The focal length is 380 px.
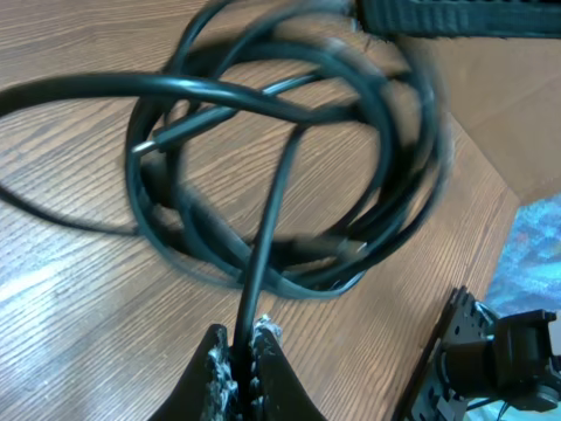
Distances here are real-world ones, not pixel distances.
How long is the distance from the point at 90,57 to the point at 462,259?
645mm

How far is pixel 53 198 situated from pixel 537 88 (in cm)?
88.1

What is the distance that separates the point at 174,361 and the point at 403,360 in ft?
1.012

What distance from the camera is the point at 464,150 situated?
855 millimetres

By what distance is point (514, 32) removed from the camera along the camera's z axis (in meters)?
0.126

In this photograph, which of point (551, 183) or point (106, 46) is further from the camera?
point (551, 183)

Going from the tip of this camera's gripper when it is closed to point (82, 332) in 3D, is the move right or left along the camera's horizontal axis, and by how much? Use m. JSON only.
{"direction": "left", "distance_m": 0.160}

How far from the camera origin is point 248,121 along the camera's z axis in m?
0.523

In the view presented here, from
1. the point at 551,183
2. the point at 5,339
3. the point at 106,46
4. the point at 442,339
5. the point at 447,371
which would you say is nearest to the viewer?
the point at 5,339

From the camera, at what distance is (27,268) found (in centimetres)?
30.4

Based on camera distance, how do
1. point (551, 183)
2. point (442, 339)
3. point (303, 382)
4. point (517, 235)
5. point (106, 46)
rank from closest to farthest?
point (303, 382) < point (106, 46) < point (442, 339) < point (551, 183) < point (517, 235)

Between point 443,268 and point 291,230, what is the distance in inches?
11.68

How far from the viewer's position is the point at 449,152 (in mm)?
812

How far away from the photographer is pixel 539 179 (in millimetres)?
868

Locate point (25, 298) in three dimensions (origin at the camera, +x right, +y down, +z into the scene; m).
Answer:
(-0.211, 0.073, 0.294)

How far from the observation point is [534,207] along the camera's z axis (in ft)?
2.986

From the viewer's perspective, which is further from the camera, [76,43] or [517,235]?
[517,235]

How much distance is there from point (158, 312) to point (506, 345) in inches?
14.00

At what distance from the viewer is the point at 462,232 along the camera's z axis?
0.712 m

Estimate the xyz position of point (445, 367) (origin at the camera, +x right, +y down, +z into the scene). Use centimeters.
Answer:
(19.9, 19.0, 47.6)

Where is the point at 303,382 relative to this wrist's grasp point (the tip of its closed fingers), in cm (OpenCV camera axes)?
(3.3, 15.1, 31.5)

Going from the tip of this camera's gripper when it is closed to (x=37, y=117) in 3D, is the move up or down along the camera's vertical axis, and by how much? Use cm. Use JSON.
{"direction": "up", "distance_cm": 12.7}

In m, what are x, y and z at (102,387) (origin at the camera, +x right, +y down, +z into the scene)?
(-0.148, 0.147, 0.301)

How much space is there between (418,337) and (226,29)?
530mm

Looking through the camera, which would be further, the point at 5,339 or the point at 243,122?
the point at 243,122

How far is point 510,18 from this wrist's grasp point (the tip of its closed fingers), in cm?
12.7

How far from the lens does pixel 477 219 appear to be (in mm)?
762
